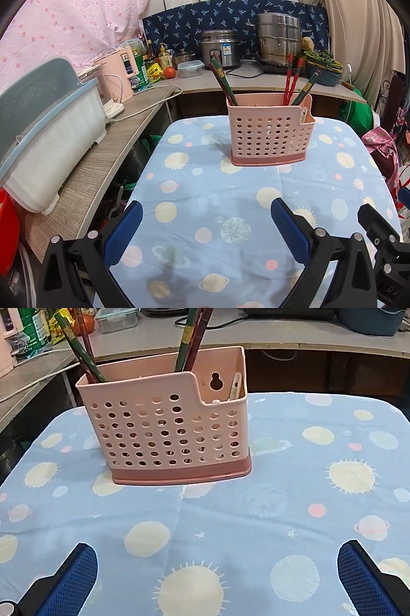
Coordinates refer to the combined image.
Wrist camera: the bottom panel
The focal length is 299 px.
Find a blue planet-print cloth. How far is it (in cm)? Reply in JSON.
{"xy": [264, 525], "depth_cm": 30.8}
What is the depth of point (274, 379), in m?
0.814
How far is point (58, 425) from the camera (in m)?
0.522
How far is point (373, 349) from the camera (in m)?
0.630
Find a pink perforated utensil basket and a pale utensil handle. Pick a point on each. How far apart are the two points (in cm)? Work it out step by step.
Pink perforated utensil basket: pixel (168, 429), depth: about 32.1 cm
Pale utensil handle: pixel (235, 388), depth: about 34.4 cm
Offset in the image plane: about 9.1 cm
Depth offset = 34.4 - 32.1 = 2.3 cm
Distance = sqrt(offset in the image plane^2 + depth offset^2) = sqrt(9.1^2 + 2.3^2) = 9.4 cm
